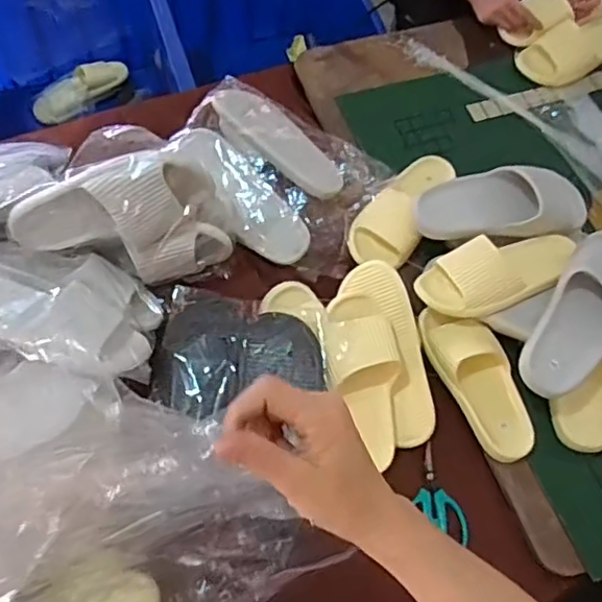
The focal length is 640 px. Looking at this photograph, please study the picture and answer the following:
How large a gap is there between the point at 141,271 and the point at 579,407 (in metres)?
0.683

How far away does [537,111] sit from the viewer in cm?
126.3

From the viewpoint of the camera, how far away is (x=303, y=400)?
36.7 centimetres

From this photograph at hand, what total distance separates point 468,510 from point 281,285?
17.06 inches

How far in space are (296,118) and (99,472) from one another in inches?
27.56

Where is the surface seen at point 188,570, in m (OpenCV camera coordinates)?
(-0.144, 0.345, 0.804)

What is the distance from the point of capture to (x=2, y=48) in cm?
170.1

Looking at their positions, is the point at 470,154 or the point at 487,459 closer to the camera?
the point at 487,459

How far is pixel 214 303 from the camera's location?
0.953m

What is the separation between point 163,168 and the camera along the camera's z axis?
843 millimetres

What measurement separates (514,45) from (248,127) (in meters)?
0.631

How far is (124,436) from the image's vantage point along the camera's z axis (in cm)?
82.0

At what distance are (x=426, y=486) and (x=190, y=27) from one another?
172.7 centimetres

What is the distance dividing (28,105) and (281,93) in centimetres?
99.5

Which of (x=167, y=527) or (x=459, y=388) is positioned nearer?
(x=167, y=527)

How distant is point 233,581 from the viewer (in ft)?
2.646

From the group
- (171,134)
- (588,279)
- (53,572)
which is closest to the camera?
(53,572)

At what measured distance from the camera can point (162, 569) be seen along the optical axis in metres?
0.794

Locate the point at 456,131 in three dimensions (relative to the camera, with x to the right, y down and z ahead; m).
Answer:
(0.297, -0.323, 1.234)

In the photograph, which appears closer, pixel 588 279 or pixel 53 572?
pixel 53 572

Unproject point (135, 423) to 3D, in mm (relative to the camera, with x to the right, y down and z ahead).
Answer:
(-218, 160, 827)

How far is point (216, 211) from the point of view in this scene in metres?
1.012

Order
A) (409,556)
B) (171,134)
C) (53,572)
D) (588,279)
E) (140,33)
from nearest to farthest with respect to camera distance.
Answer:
(409,556), (53,572), (588,279), (171,134), (140,33)
